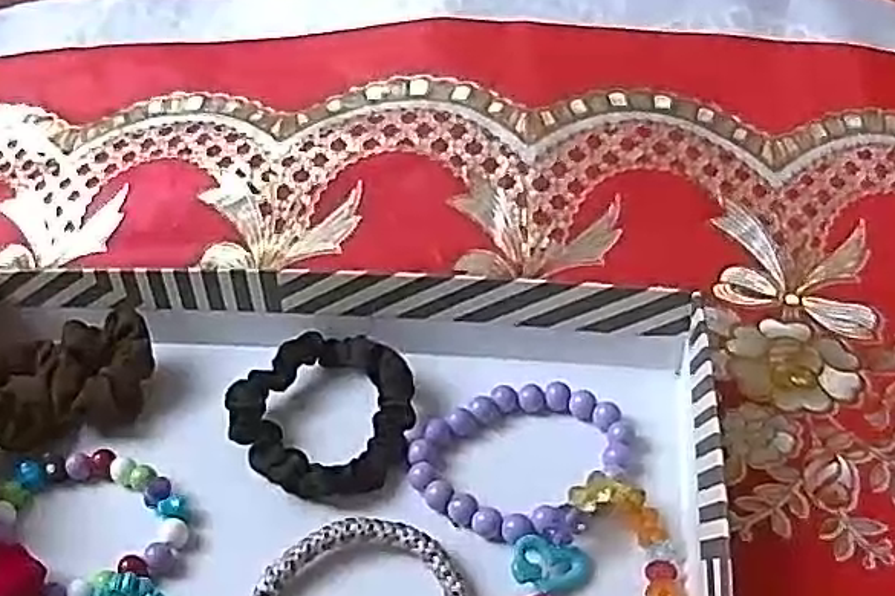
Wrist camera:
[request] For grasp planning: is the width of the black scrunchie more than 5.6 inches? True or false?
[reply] False
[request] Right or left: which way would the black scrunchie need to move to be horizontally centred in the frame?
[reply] right
